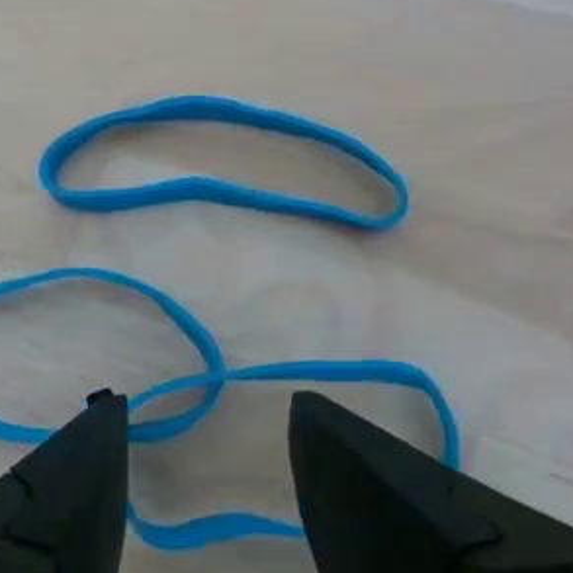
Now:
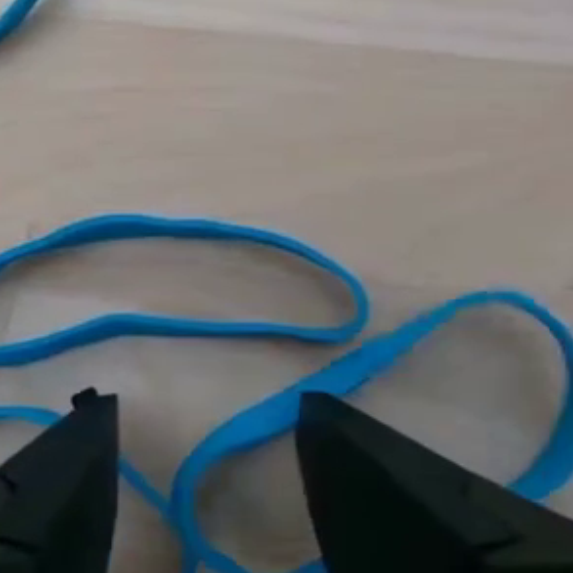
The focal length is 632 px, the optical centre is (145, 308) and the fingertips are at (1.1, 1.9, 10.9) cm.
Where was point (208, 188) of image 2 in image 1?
[284, 88]
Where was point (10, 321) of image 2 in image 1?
[104, 173]
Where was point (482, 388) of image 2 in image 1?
[492, 282]
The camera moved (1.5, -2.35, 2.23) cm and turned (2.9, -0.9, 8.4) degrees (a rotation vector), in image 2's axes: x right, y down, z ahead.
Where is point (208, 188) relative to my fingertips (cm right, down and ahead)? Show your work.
Same point in image 1: (284, 88)
Lens distortion: small
Corrected for the turn = (284, 88) rotated by (-2.9, 0.9, -8.4) degrees = (261, 104)
Shift in y = 104 − 188 = -84 px
Pixels from centre = 104 − 308 = -204 px
Depth = (focal length × move down − pixels from centre × move ahead) ÷ shift = (632 × (-2.35) − (-204) × 2.23) ÷ (-84) = (-1485.2 − (-454.92)) ÷ (-84) = -1030.28 ÷ (-84) = 12.3 cm
Right of the camera = (x − centre x) × depth ÷ focal length = (208 − 145) × 12.3 ÷ 632 = 1.2 cm
Down from the camera = (y − centre y) × depth ÷ focal length = (188 − 308) × 12.3 ÷ 632 = -2.3 cm
From the fingertips = (right, down, depth) − fingertips = (1.2, -2.3, 12.3) − (1.1, 1.9, 10.9) = (0.1, -4.2, 1.4) cm
Would closing now pinch that exact spot? no
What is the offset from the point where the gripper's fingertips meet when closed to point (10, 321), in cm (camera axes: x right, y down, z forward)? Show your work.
Same point in image 1: (104, 173)
Lens distortion: small
Corrected for the turn = (104, 173) rotated by (-2.9, 0.9, -8.4) degrees = (98, 213)
Shift in y = 213 − 321 = -108 px
Pixels from centre = 213 − 308 = -95 px
Depth = (focal length × move down − pixels from centre × move ahead) ÷ shift = (632 × (-2.35) − (-95) × 2.23) ÷ (-108) = (-1485.2 − (-211.85)) ÷ (-108) = -1273.35 ÷ (-108) = 11.8 cm
Right of the camera = (x − centre x) × depth ÷ focal length = (10 − 145) × 11.8 ÷ 632 = -2.5 cm
Down from the camera = (y − centre y) × depth ÷ focal length = (321 − 308) × 11.8 ÷ 632 = 0.2 cm
From the fingertips = (right, down, depth) − fingertips = (-2.5, 0.2, 11.8) − (1.1, 1.9, 10.9) = (-3.6, -1.7, 0.9) cm
Would closing now pinch that exact spot? maybe
